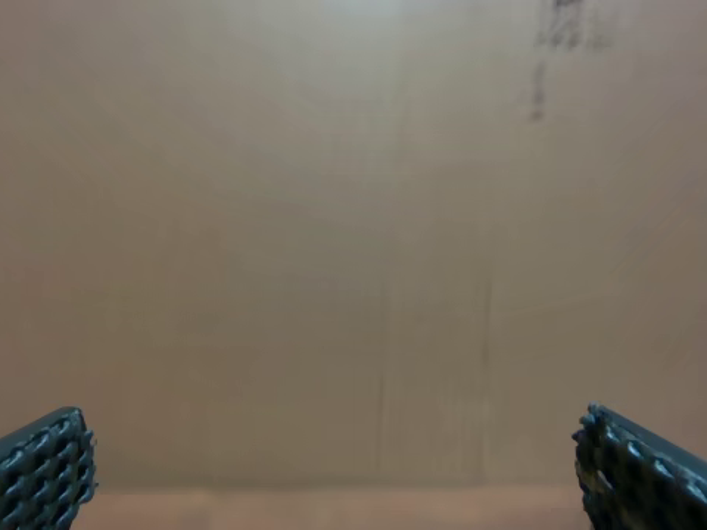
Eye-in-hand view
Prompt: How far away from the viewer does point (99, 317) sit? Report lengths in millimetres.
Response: about 588 millimetres

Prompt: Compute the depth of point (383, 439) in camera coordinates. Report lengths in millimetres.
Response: about 655 millimetres

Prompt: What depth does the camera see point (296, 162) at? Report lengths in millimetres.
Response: about 608 millimetres

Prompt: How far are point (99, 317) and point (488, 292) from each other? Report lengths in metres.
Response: about 0.512 metres

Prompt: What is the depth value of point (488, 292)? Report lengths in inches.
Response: about 26.2 inches

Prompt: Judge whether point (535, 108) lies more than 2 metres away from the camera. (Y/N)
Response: N

